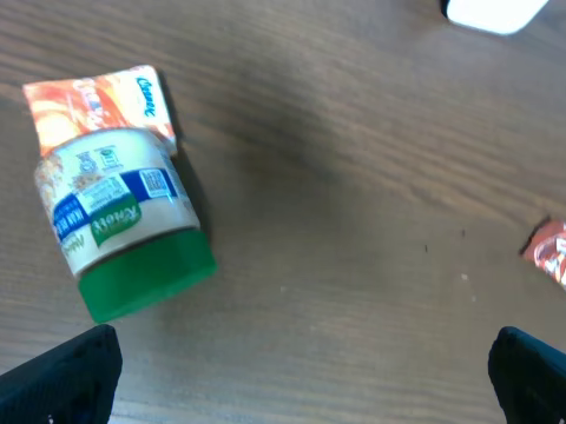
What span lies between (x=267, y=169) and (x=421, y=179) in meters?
0.13

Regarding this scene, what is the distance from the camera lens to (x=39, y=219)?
0.23 m

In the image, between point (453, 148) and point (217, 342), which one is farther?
point (453, 148)

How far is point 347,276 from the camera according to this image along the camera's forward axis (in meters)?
0.27

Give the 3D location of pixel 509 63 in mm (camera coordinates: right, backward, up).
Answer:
(224, -363, 147)

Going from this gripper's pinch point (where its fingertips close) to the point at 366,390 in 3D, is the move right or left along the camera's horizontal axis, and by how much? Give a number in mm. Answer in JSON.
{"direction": "right", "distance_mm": 52}

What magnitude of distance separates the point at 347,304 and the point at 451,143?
0.552 ft

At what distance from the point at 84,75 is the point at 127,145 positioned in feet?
0.34

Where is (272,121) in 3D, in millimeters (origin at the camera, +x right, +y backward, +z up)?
(-7, -287, 67)

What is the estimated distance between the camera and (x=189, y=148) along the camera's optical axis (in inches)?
10.48

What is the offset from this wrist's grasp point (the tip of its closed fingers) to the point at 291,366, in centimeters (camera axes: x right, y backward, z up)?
(0.2, -15.0, -6.5)

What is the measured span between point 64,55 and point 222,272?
7.08 inches

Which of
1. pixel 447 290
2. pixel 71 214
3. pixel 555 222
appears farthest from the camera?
pixel 555 222

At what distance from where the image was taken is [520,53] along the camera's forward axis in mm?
371

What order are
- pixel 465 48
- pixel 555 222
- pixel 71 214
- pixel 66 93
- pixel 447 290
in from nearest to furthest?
pixel 71 214, pixel 66 93, pixel 447 290, pixel 555 222, pixel 465 48

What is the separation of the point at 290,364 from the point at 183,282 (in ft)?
0.32

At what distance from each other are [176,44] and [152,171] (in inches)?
5.35

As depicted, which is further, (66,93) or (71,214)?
(66,93)

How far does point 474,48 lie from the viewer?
0.36 metres

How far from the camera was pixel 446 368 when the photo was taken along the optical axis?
26.8 centimetres

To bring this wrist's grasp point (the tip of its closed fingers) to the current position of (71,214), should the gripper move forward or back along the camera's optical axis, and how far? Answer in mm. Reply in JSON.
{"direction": "forward", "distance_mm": 86}

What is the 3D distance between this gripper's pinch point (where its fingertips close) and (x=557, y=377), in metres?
0.06

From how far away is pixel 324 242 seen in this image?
0.27 metres

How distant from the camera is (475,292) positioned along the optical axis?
290mm

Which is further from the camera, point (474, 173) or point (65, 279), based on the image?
point (474, 173)

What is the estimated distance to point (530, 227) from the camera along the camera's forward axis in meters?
0.32

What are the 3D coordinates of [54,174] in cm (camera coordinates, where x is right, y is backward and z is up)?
(-10.7, -18.4, 1.7)
